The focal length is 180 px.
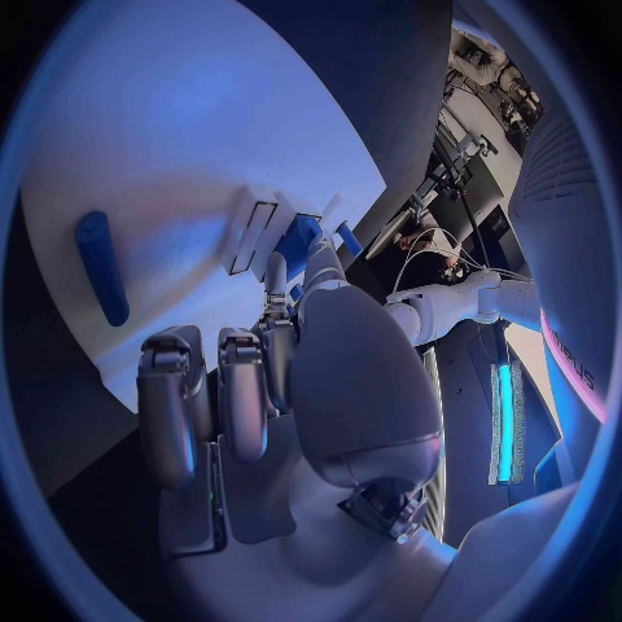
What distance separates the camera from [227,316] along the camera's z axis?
0.20 m

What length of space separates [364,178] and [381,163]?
42mm

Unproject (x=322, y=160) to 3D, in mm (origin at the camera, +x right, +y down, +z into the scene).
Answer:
(12, -92, 115)

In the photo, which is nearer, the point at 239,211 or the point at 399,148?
the point at 239,211

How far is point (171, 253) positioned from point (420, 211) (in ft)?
4.93

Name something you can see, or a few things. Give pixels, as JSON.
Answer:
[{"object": "long blue peg", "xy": [101, 266]}]

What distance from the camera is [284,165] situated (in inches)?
3.81

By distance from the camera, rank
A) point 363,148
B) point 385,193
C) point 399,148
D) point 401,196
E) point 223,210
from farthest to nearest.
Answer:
point 401,196
point 385,193
point 399,148
point 363,148
point 223,210

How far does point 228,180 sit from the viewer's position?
0.08 metres

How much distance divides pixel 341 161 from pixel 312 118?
0.06m

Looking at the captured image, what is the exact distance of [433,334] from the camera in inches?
13.22

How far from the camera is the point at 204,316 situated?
0.16 metres

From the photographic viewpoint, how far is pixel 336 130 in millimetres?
99

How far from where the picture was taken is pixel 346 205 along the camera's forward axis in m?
0.20

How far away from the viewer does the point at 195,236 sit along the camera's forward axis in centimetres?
8.7

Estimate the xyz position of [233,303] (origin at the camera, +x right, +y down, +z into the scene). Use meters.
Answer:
(-0.082, -0.006, 0.189)

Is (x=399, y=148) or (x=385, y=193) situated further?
(x=385, y=193)

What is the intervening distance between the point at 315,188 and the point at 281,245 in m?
0.05
